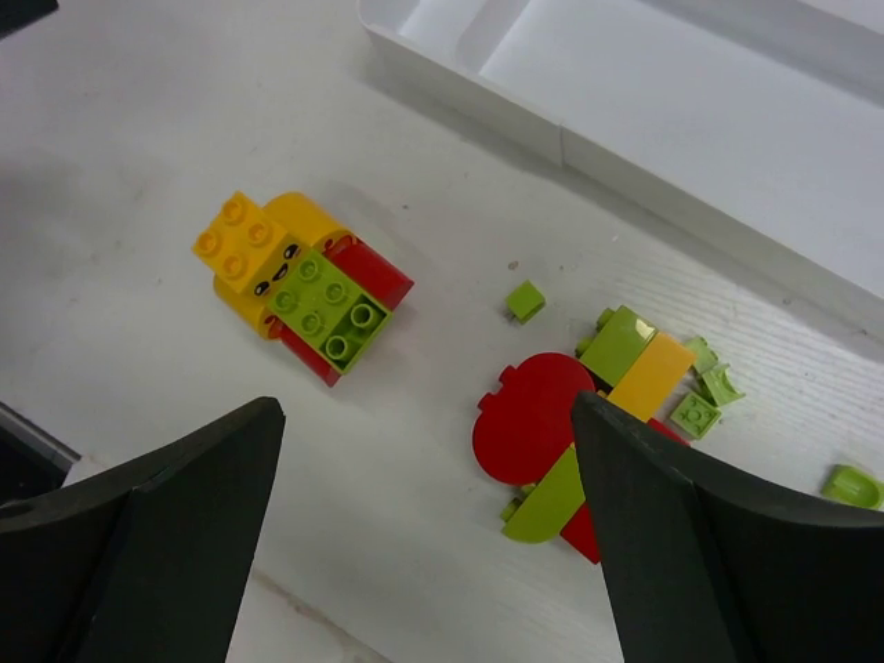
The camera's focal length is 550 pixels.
**If the gripper moves 100 millimeters in the direction it points, is it still short of the white plastic tray near (743, 134), or not?**
yes

**Is the white plastic tray near (743, 134) further left than the gripper is?**
no

**How far is the lime green brick near (318, 303) from where the picture was taken? Reply in plain English.**
Roughly 224 millimeters from the viewpoint.

